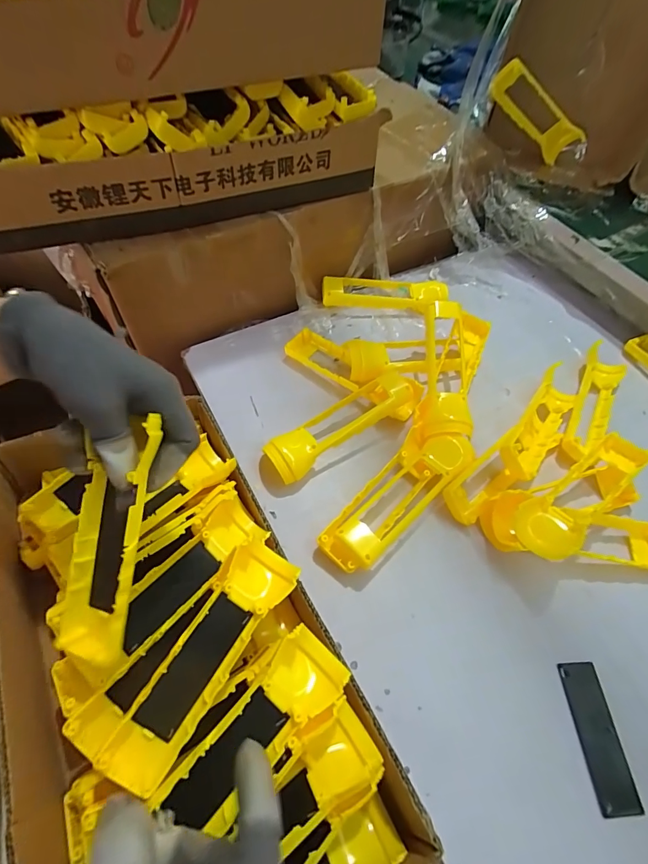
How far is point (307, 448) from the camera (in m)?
0.396
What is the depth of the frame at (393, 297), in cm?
53.3
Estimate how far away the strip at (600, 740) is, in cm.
30.1
